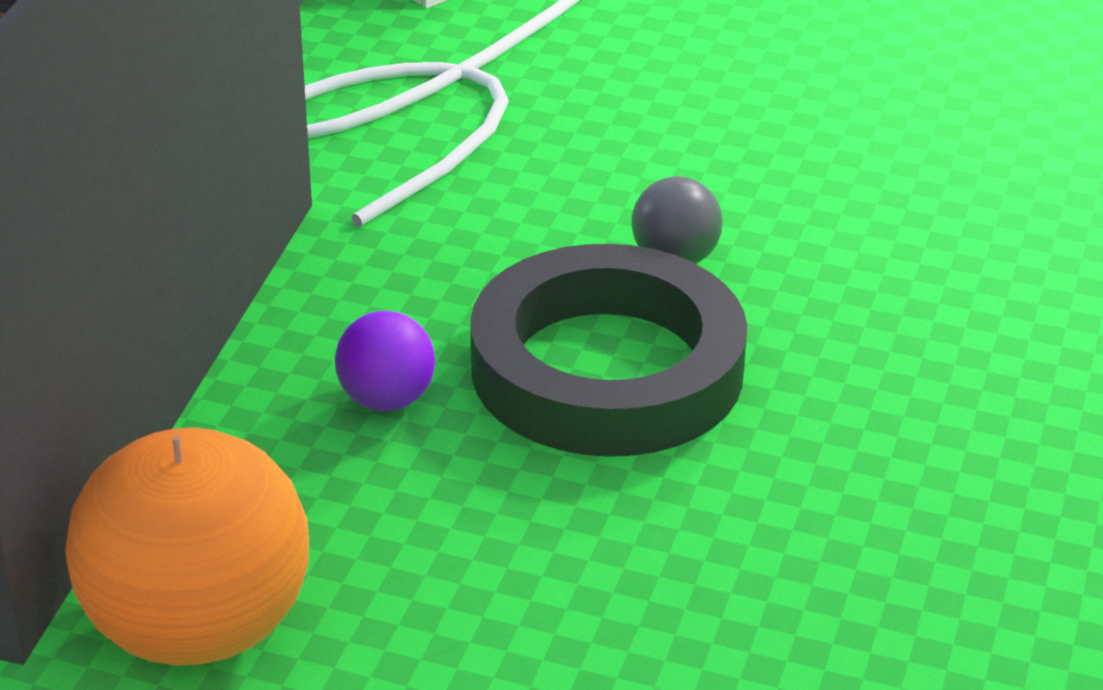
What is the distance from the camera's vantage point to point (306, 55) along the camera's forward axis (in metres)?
1.104

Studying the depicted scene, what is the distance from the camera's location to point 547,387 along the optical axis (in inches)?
33.55

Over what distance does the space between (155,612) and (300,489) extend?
128 millimetres

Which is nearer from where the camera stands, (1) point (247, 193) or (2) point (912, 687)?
(2) point (912, 687)

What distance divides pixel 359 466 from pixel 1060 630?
270 millimetres

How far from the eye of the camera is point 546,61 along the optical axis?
1.102 metres

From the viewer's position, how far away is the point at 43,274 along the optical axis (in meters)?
0.726

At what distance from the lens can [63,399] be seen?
29.87 inches

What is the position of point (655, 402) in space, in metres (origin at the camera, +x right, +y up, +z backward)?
(0.040, -0.022, -0.846)

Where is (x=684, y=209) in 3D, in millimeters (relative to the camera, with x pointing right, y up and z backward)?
(57, 58, -933)

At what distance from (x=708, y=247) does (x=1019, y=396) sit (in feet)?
0.484

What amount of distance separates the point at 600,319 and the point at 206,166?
0.181 m

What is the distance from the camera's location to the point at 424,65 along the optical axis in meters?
1.085

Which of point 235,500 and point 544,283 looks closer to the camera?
point 235,500

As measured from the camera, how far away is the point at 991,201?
100.6 cm

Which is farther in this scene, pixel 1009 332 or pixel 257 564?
pixel 1009 332

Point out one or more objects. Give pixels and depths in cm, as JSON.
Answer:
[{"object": "ball", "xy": [677, 218], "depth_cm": 93.3}]

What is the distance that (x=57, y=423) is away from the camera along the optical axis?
0.757 meters
